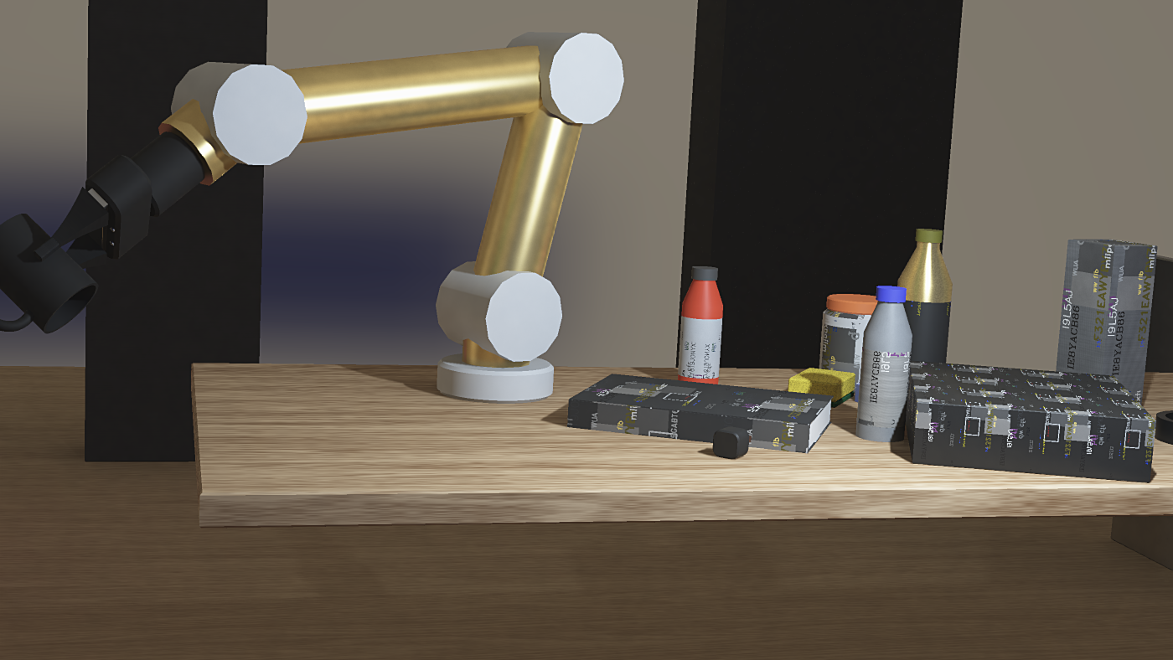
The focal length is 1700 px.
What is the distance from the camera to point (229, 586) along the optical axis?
354.7cm

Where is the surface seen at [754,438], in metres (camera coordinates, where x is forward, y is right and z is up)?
(1.672, 0.165, -0.107)

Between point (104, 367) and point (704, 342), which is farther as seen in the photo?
point (104, 367)

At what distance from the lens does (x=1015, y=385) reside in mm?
1749

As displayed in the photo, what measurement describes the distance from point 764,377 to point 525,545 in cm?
197.5

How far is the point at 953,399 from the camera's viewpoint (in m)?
1.649

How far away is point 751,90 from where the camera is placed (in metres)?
4.656

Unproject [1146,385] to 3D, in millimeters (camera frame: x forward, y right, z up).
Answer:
(2164, 711, -71)

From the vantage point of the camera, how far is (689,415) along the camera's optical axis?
1.688m

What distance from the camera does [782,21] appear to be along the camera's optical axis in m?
4.645

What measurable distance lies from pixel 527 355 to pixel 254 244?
2856 mm

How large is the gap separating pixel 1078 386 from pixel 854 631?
1.788m

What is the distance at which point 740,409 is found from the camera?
67.30 inches

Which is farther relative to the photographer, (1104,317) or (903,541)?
(903,541)

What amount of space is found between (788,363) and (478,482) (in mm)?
3399

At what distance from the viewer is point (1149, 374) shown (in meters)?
2.252

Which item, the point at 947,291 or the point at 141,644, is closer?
the point at 947,291
